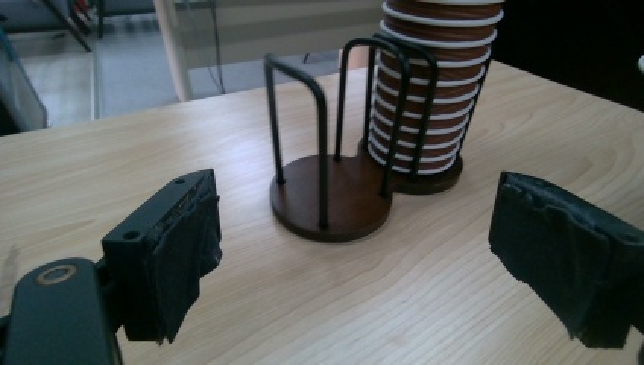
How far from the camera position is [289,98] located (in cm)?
46.8

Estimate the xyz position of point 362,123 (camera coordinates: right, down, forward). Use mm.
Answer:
(50, -73, 412)

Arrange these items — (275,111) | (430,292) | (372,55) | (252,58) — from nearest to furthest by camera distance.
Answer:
1. (430,292)
2. (275,111)
3. (372,55)
4. (252,58)

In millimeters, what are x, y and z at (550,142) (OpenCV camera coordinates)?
(273, -49, 391)

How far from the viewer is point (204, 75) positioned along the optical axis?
1488mm

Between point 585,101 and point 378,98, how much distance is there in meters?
0.404

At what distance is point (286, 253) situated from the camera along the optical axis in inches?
9.85

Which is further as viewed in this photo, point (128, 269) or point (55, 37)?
point (55, 37)

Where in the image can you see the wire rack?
(334,175)

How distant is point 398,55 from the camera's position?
22.7 centimetres

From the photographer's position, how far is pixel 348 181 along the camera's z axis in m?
0.299

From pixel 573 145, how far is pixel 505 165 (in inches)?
4.36

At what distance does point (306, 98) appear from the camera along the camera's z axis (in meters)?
0.469

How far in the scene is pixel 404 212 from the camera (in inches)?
11.35

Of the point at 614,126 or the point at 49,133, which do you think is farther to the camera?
the point at 614,126

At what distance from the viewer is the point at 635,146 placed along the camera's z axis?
38.8 centimetres

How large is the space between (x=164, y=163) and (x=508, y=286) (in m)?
0.324

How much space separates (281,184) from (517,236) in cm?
22.4
